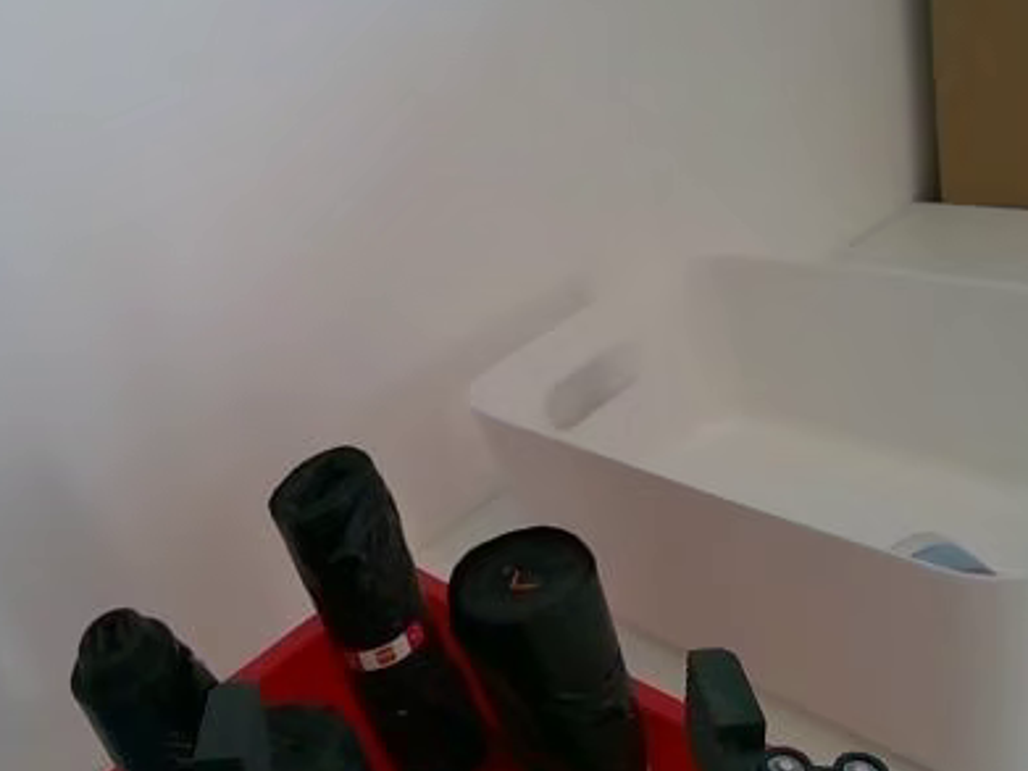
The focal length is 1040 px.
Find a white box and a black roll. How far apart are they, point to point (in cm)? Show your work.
White box: at (740, 438), depth ≈ 62.4 cm
Black roll: at (529, 611), depth ≈ 29.9 cm
Offset across the image ≈ 15.9 cm
Depth offset = 62.4 − 29.9 = 32.5 cm
Straight-line distance = √(offset across the image² + depth offset²) = √(15.9² + 32.5²) = 36.2 cm
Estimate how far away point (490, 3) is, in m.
0.588
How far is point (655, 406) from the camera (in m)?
0.621
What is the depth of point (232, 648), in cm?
56.0
